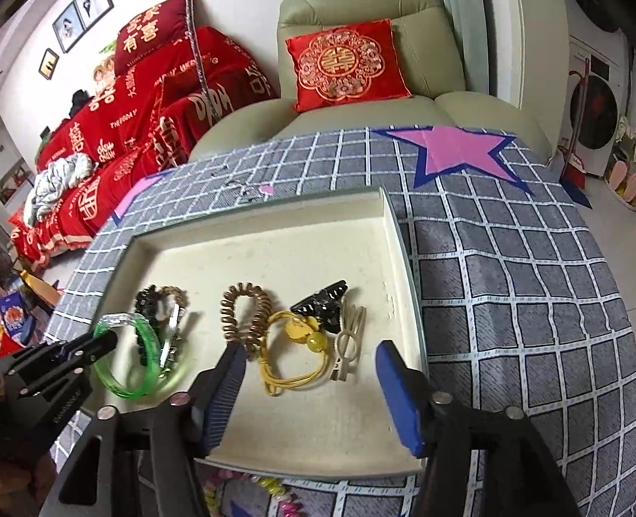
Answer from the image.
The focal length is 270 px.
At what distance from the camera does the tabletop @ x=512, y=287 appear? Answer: 0.170 metres
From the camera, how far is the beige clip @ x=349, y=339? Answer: 0.173 metres
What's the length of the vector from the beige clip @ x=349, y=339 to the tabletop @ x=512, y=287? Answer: 0.138 metres
